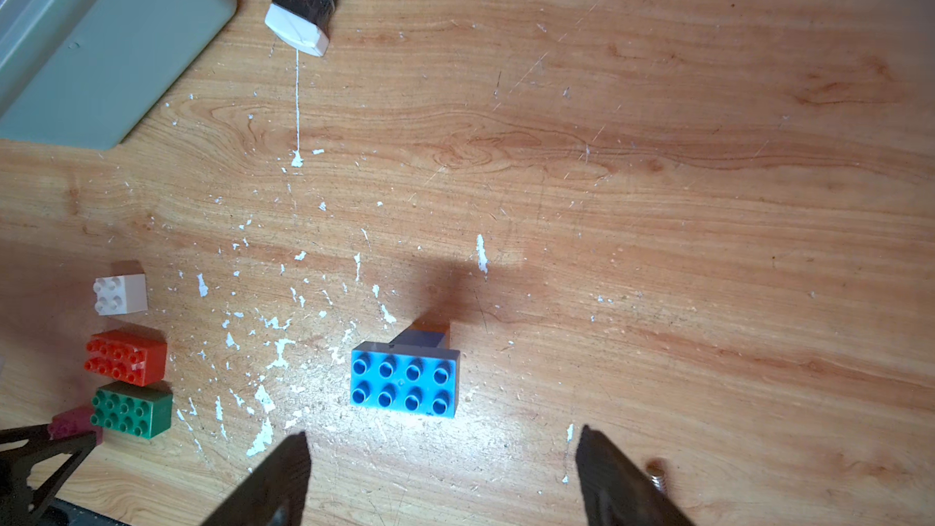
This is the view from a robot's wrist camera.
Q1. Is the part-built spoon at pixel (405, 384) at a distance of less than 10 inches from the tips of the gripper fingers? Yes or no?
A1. yes

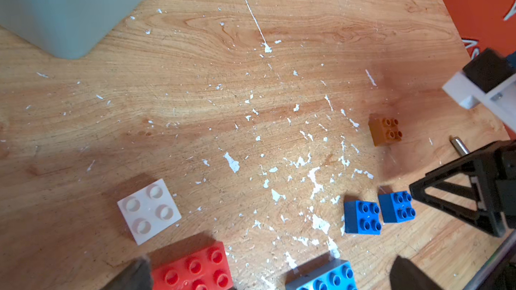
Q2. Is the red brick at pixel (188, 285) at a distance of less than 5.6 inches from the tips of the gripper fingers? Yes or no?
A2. yes

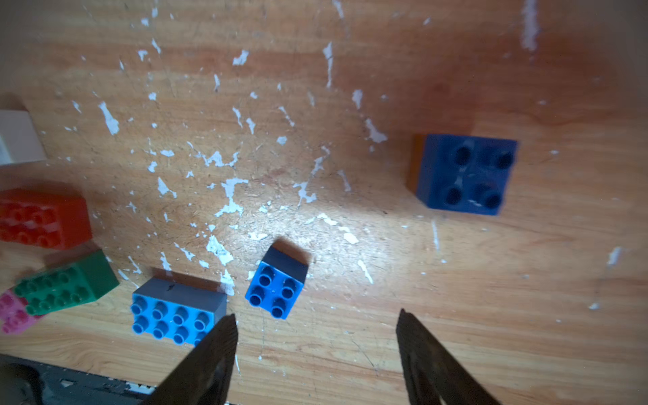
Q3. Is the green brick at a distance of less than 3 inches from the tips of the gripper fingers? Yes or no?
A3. no

